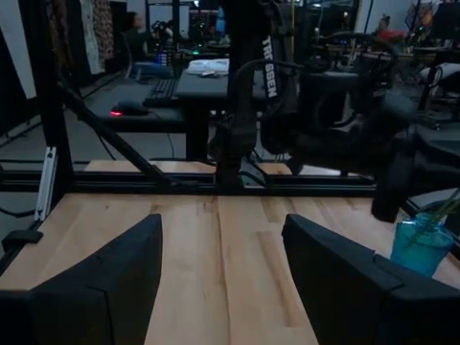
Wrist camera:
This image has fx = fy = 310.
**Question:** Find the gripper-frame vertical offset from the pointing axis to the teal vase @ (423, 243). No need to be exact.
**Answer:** Down 0.18 m

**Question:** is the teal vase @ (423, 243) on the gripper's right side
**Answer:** Yes

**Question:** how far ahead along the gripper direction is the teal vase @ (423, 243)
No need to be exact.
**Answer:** Roughly 0.27 m

